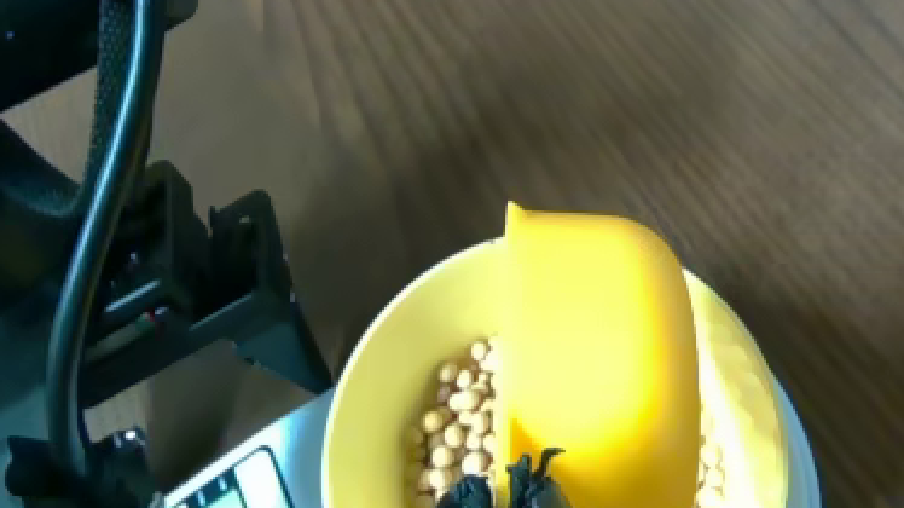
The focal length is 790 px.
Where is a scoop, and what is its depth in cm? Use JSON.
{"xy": [603, 371], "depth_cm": 10.7}
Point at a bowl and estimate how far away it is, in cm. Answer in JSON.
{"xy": [368, 407], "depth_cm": 22.7}
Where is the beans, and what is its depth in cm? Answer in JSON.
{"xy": [465, 419], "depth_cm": 24.2}
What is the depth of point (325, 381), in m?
0.286
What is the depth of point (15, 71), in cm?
17.2
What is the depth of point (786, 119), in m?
0.306
